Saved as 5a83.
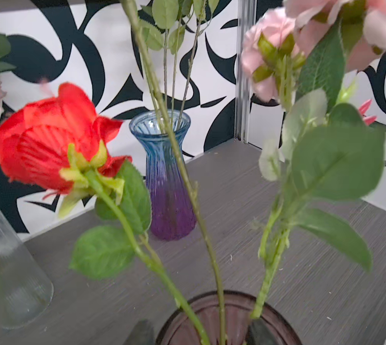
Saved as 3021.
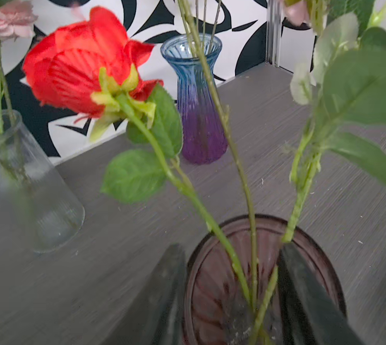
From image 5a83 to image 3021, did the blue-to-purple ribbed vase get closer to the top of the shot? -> Yes.
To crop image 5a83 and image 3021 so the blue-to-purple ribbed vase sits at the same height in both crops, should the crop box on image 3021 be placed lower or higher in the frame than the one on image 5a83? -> Higher.
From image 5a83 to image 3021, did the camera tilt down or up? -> Down.
